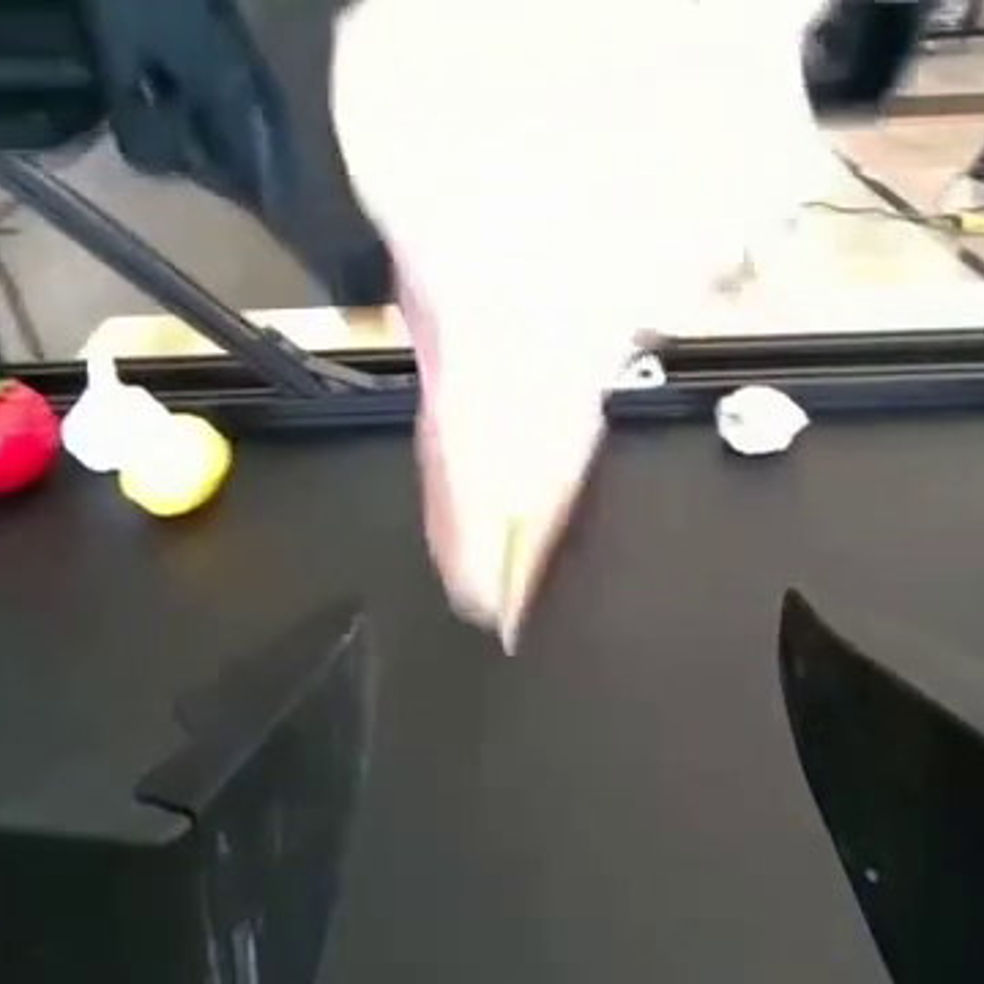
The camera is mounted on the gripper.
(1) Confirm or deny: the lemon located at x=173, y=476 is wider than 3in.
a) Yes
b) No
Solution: b
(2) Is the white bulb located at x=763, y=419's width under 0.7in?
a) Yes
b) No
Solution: b
